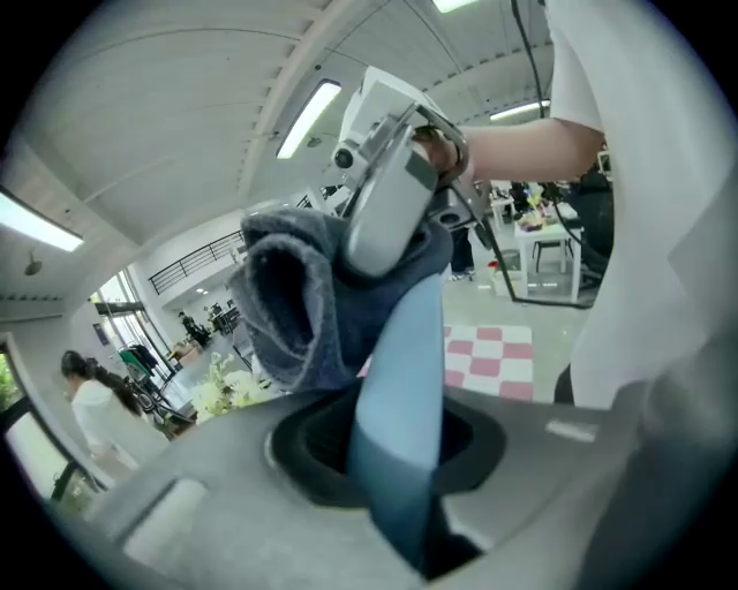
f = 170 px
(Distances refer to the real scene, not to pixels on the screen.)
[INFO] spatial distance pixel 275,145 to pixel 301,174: 1.2 m
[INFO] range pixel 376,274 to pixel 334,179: 4.3 m
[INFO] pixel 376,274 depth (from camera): 0.1 m
